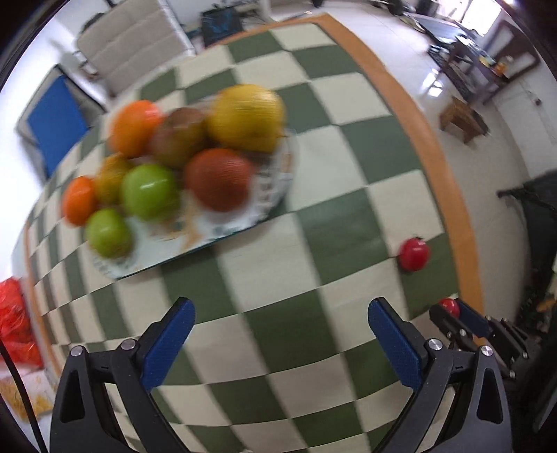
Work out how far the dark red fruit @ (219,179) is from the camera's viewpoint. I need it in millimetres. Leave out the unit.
150

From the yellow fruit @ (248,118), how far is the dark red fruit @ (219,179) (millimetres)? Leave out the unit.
51

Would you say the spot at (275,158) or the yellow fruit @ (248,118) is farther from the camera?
spot at (275,158)

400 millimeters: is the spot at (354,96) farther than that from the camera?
no

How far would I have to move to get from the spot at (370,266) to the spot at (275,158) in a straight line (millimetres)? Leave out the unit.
136

